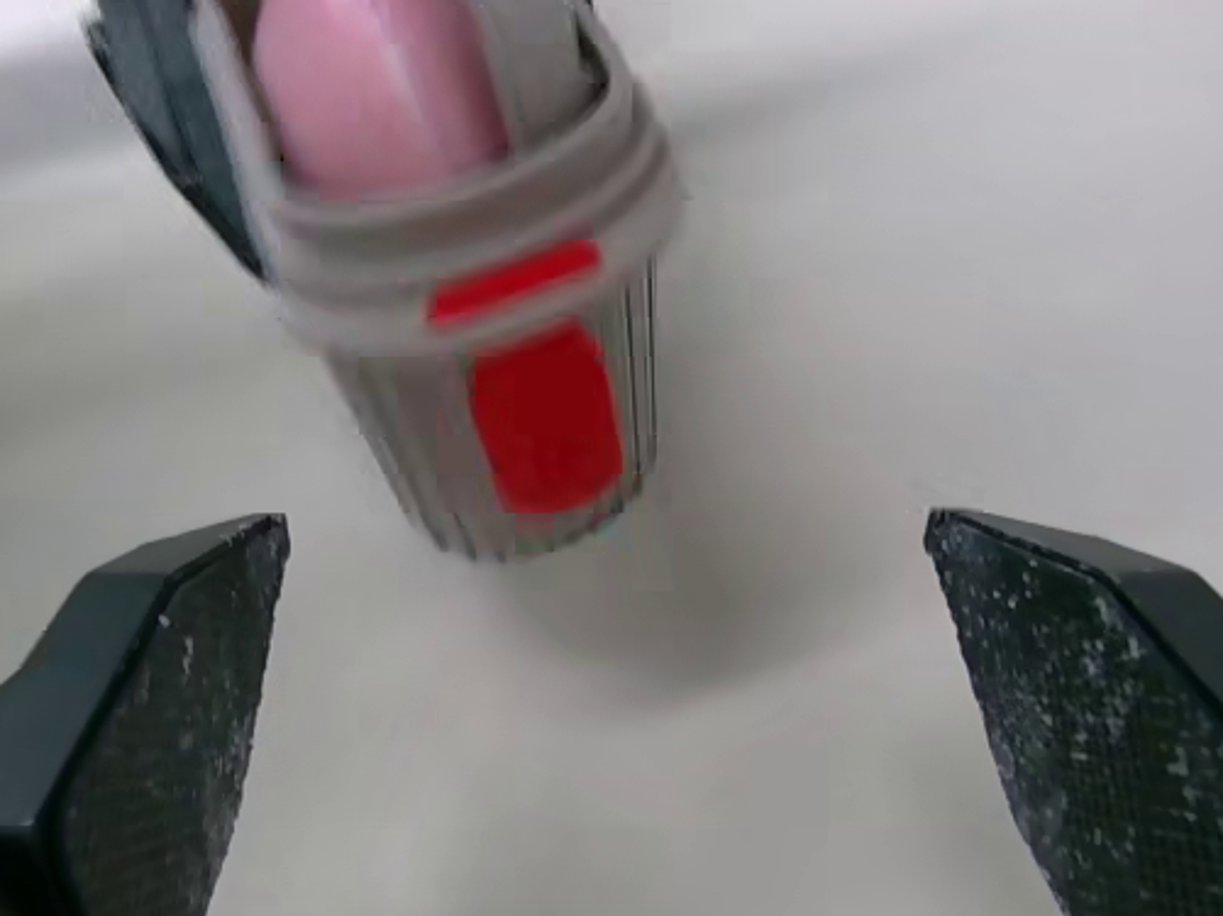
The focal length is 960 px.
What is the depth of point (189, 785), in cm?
7.3
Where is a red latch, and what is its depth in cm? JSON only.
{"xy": [552, 416], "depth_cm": 11.6}
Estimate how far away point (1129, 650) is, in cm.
7.0
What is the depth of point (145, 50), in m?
0.143
